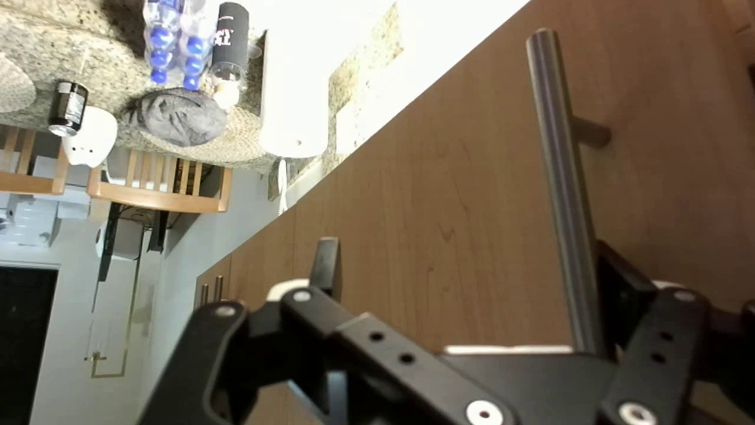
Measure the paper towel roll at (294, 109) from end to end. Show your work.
True size ≈ 29.5 cm
Endpoints: (292, 157), (298, 32)
Apparent size = √((298 - 292)² + (157 - 32)²) = 125 px
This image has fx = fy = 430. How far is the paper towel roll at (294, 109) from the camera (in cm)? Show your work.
Depth = focal length · true size / apparent size = 430 · 29.5 / 125 = 101.5 cm
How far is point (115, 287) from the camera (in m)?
3.745
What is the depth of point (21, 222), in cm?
354.8
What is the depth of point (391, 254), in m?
0.320
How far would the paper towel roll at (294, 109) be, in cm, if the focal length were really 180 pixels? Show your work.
Depth = focal length · true size / apparent size = 180 · 29.5 / 125 = 42.5 cm
